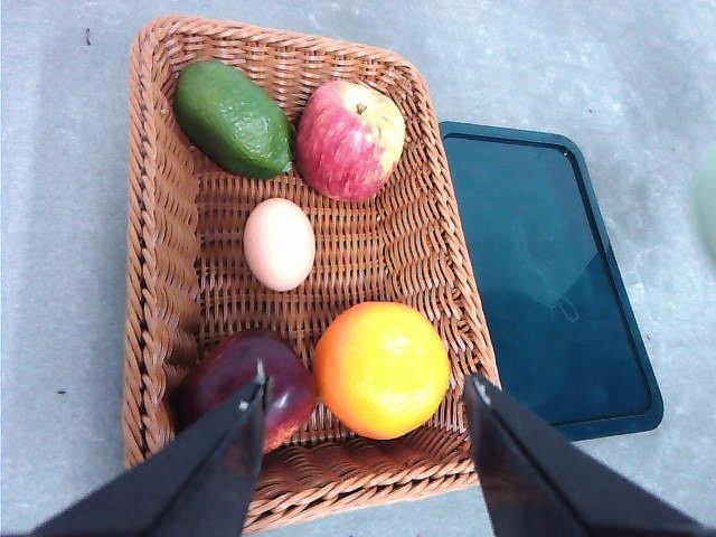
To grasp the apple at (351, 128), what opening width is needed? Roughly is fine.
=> Approx. 67 mm.
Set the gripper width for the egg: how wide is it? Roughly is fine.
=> Approx. 43 mm.
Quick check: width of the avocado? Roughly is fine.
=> Approx. 55 mm.
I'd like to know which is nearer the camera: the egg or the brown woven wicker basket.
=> The egg.
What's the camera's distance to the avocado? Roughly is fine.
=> Approx. 307 mm.
